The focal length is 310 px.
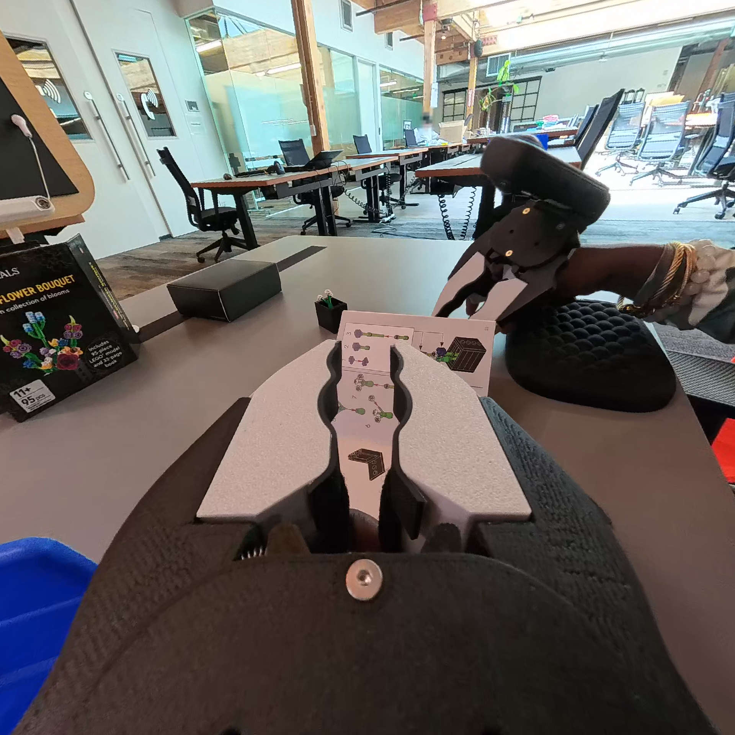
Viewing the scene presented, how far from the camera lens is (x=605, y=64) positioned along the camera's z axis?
4891mm

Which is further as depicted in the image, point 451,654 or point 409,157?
point 409,157

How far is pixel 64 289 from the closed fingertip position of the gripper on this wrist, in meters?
0.332

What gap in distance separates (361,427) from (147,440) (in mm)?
179

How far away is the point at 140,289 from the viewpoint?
2.766 meters

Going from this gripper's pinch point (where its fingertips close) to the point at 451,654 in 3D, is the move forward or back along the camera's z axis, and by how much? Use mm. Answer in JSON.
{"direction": "back", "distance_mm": 102}

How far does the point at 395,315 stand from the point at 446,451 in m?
0.179

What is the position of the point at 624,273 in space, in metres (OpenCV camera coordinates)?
(0.231, -0.084, 0.276)

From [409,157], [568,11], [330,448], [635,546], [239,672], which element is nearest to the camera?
[239,672]

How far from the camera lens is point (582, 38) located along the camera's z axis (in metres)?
4.863

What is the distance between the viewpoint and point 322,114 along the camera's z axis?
4.043m

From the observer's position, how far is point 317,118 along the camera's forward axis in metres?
4.008

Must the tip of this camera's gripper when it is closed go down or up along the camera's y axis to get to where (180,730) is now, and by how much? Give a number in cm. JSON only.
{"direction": "down", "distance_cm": 5.2}

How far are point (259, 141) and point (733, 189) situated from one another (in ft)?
19.847

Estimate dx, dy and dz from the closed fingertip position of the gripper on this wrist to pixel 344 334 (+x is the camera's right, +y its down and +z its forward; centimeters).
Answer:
(-1.8, -1.8, 10.8)

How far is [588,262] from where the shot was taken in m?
0.282

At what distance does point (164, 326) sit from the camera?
436mm

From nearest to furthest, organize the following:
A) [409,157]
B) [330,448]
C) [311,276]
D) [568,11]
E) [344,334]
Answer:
[330,448] < [344,334] < [311,276] < [409,157] < [568,11]

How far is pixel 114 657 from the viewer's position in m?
0.042

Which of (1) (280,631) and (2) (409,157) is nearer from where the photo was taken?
(1) (280,631)

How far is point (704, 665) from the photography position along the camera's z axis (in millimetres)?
125

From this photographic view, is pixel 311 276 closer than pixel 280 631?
No

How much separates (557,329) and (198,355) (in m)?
0.390

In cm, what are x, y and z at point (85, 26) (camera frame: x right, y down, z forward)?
(-302.6, -365.8, 330.5)

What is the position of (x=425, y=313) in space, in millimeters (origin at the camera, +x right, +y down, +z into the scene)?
(76, -71, 405)

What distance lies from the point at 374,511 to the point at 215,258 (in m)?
3.505

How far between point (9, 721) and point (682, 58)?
7978 millimetres
